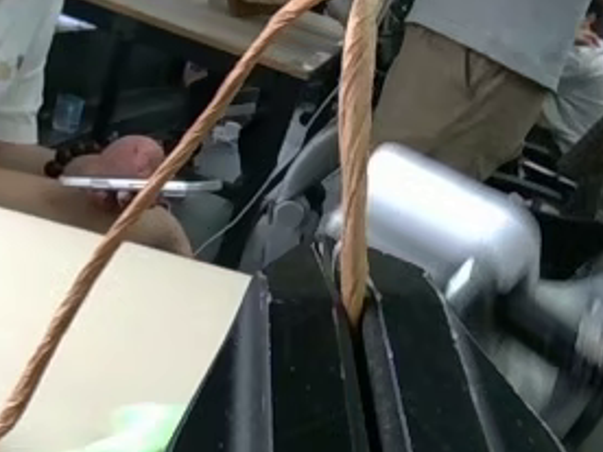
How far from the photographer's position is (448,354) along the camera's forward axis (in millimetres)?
71

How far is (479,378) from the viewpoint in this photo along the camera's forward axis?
0.07 metres

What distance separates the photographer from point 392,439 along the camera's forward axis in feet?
0.21

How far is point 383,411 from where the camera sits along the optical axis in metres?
0.07

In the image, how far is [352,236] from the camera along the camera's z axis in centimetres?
8.1

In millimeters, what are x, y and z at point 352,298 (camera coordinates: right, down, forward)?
(5, 7, 78)

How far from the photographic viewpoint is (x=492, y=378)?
7.1 centimetres

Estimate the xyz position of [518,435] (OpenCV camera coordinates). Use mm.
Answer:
(16, 16, 66)

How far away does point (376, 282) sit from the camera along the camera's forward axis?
0.08 metres

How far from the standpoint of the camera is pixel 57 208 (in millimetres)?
815

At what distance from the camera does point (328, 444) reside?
0.06 metres
